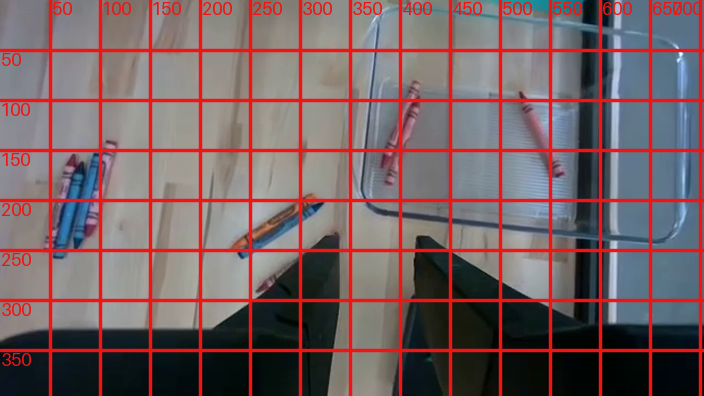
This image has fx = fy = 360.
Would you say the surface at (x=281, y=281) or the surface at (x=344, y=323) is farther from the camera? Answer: I think the surface at (x=344, y=323).
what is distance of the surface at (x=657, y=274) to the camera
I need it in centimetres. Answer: Somewhere near 34.4 centimetres.
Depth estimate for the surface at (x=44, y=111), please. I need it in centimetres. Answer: 34.1 centimetres.
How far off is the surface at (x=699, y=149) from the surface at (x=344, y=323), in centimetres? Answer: Just about 39.7 centimetres.
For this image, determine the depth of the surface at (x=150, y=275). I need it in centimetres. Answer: 33.1 centimetres from the camera.
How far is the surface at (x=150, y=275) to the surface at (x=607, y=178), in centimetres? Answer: Roughly 44.5 centimetres.
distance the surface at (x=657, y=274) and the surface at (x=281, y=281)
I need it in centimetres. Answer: The distance is about 41.9 centimetres.
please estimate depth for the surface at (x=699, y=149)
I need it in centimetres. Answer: Close to 35.8 centimetres.
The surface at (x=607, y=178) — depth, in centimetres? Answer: Approximately 34.0 centimetres.
